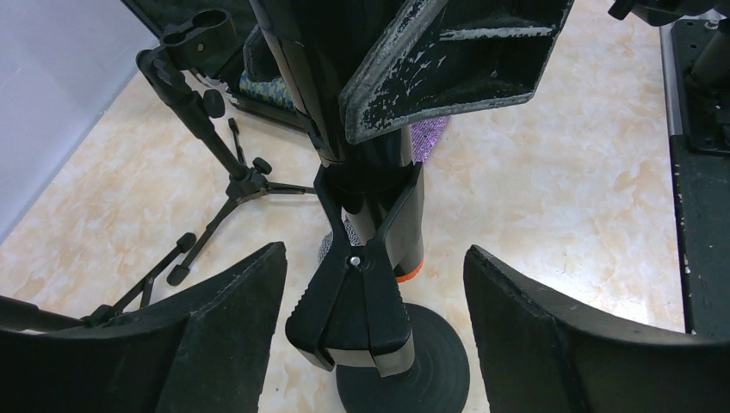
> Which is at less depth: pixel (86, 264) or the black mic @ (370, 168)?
The black mic @ (370, 168) is the nearer one.
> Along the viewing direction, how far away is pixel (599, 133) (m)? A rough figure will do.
It's 0.40 m away.
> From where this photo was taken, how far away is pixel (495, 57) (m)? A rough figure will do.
0.13 m, roughly.
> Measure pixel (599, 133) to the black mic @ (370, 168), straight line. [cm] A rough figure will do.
Roughly 37 cm in a straight line.
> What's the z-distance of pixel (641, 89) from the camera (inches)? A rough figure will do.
Roughly 16 in from the viewpoint.
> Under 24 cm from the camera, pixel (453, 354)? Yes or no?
no
